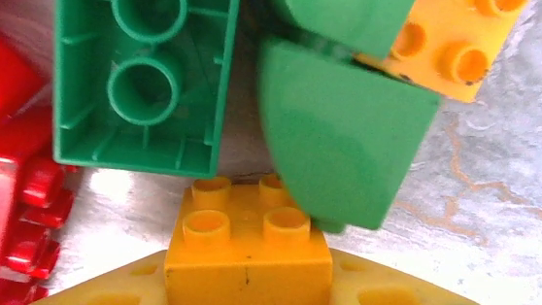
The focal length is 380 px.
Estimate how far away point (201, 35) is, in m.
0.08
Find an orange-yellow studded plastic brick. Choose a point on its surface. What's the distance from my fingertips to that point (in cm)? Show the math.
Where the fingertips would meet: pixel (248, 270), depth: about 9.3 cm
Orange-yellow studded plastic brick: pixel (248, 266), depth: about 6.8 cm
Forward = object depth - fingertip depth = 6.8 - 9.3 = -2.5 cm
Right of the fingertips: about 0.0 cm
Down from the fingertips: about -1.0 cm
Straight-line distance = sqrt(forward^2 + right^2 + down^2) = sqrt((-2.5)^2 + 0.0^2 + (-1.0)^2) = 2.7 cm
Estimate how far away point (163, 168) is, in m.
0.08
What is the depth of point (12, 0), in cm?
8.5
